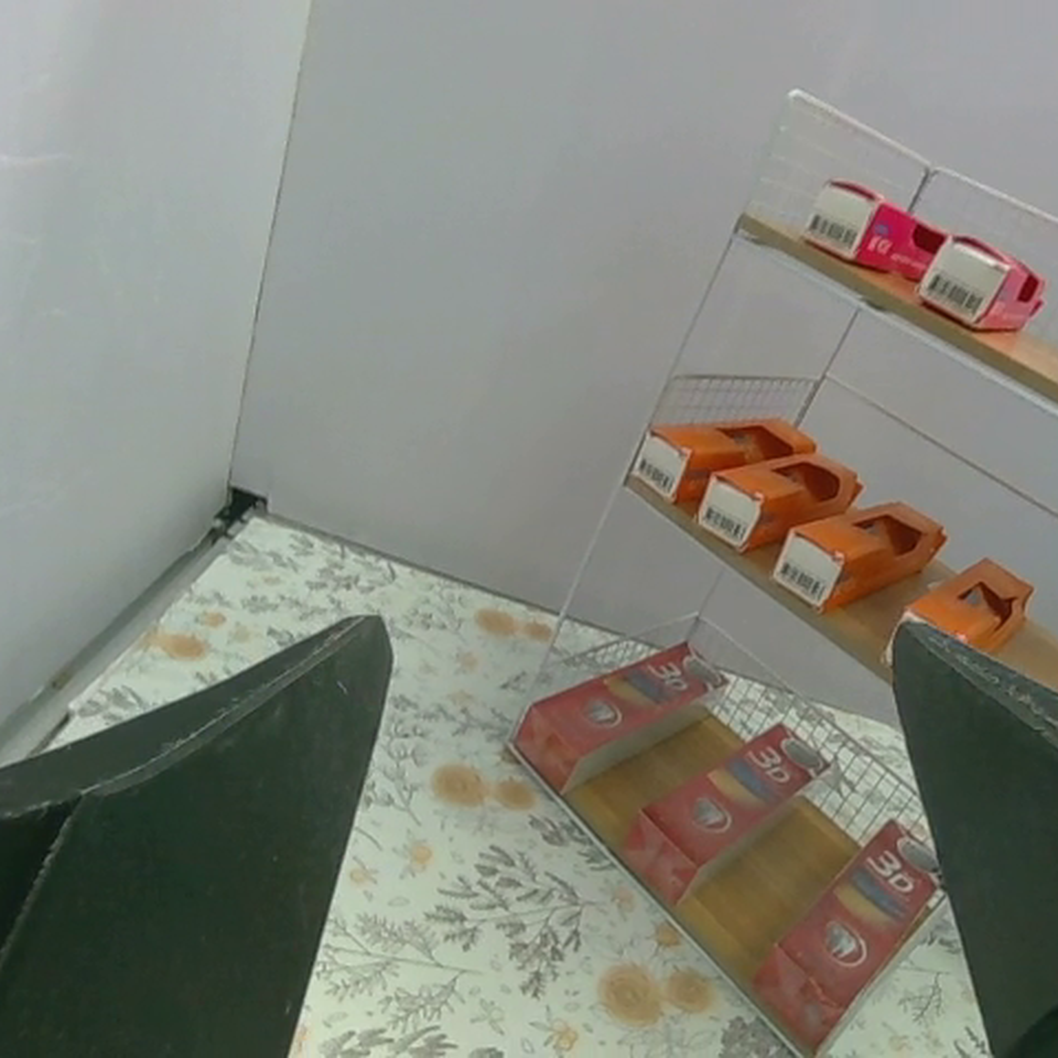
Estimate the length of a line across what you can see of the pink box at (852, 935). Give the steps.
Real size ≈ 5.4 cm
Opposite edges: (816, 905), (885, 963)
Size in the image = √((885 − 816)² + (963 − 905)²) = 90 px
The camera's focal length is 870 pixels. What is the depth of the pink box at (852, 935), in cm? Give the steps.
Distance = focal length × real size / size in the image = 870 × 5.4 / 90 = 52.2 cm
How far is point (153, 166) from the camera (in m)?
0.497
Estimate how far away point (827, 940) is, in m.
0.537
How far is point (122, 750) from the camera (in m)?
0.087
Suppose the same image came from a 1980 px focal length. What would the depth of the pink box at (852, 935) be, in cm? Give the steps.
Distance = focal length × real size / size in the image = 1980 × 5.4 / 90 = 118.8 cm
